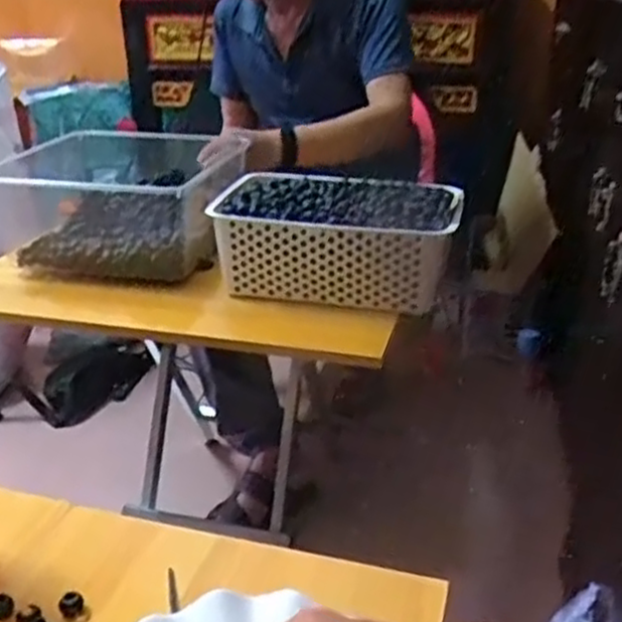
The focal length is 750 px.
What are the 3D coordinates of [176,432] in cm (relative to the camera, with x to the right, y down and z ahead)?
(-26.1, 23.6, 145.6)

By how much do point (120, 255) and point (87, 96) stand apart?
3.295 ft

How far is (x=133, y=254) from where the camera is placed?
1006 millimetres

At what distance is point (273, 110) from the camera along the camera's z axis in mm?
1742

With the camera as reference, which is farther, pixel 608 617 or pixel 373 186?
pixel 373 186

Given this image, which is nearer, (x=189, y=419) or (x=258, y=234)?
(x=258, y=234)

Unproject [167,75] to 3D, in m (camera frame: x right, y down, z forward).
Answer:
(-0.366, -0.600, 1.938)

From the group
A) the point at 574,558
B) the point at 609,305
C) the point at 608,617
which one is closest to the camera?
the point at 608,617

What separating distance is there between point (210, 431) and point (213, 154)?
1.787 feet

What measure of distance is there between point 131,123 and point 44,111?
210 mm

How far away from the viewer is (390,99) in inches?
55.66

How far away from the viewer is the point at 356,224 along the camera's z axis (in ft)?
2.95

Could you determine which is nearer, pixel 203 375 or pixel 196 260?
pixel 196 260

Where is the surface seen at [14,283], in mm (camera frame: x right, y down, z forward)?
(-406, -38, 1033)

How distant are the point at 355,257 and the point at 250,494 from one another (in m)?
0.55

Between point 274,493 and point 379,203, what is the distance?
0.58m

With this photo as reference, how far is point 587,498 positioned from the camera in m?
1.11

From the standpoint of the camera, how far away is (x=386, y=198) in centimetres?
96.9

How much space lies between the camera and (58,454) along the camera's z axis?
1688 mm

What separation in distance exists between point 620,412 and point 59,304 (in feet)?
2.58

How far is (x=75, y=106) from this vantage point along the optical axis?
1.87 m

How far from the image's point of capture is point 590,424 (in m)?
1.06

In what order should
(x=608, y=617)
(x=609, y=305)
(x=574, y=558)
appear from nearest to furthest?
(x=608, y=617) → (x=609, y=305) → (x=574, y=558)
